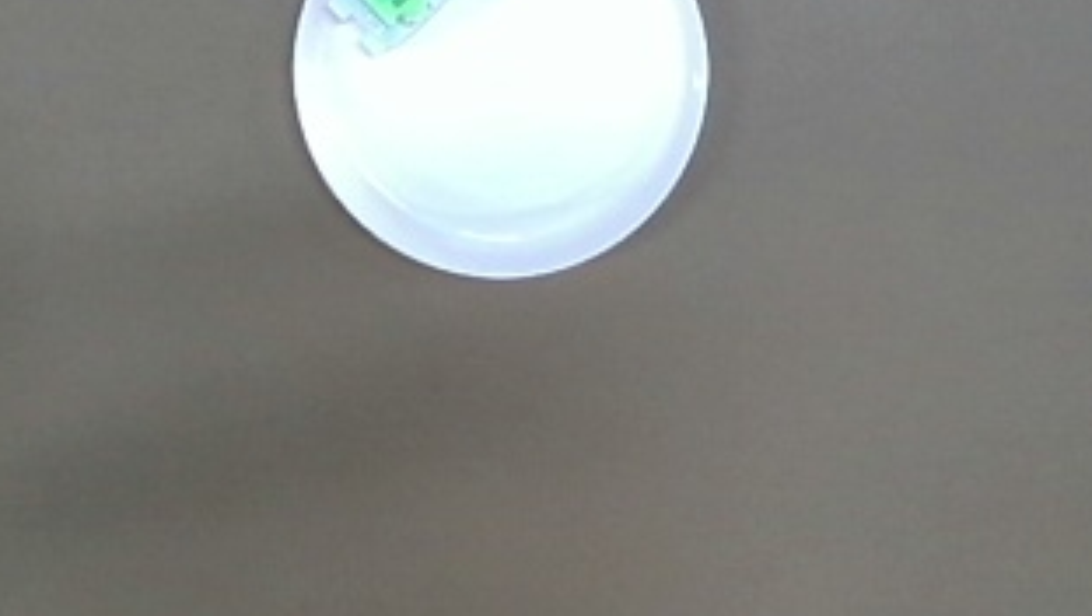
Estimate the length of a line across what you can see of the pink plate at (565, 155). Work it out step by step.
Real size ~ 18.8 cm
Edge pixels: (292, 71), (712, 71)
Size in the image = 712 - 292 = 420 px
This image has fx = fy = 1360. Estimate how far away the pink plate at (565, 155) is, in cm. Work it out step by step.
Distance from the camera = focal length * real size / size in the image = 1360 * 18.8 / 420 = 60.9 cm
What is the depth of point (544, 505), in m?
0.646
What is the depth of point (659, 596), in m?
0.651
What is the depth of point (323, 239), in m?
0.633
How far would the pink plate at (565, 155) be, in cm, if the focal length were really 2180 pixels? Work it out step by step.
Distance from the camera = focal length * real size / size in the image = 2180 * 18.8 / 420 = 97.6 cm
